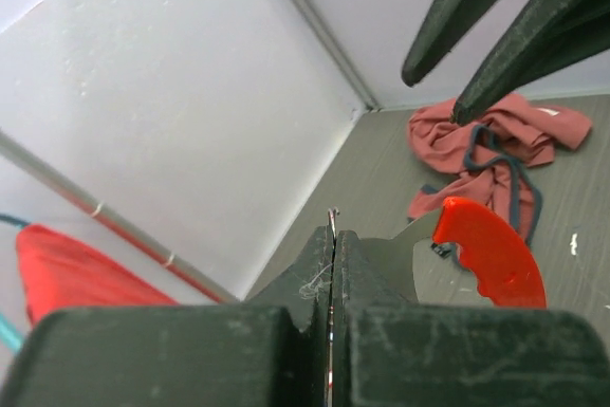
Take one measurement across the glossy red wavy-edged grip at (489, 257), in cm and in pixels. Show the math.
Physical size: about 2.4 cm
Endpoints: (473, 272), (517, 233)
Size in pixels = sqrt((517 - 473)^2 + (272 - 233)^2) = 59 px
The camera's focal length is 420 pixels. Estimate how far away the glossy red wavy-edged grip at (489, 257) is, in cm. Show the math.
Depth = focal length * physical size / size in pixels = 420 * 2.4 / 59 = 17.1 cm
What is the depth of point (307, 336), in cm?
4.5
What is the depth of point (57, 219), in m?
0.63
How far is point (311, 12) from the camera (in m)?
0.90
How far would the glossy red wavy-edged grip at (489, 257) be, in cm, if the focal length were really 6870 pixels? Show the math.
Depth = focal length * physical size / size in pixels = 6870 * 2.4 / 59 = 279.5 cm
